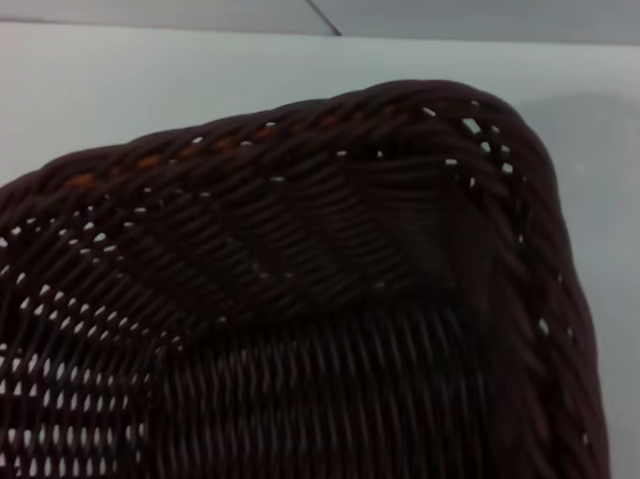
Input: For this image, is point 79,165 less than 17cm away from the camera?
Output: No
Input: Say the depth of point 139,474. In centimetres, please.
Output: Roughly 29.4cm from the viewpoint.
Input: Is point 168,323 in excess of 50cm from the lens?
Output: No
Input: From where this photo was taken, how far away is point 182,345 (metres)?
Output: Close to 0.309m.
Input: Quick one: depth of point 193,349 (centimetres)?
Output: 30.9cm from the camera.
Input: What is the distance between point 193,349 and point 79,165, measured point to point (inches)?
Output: approx 3.7in
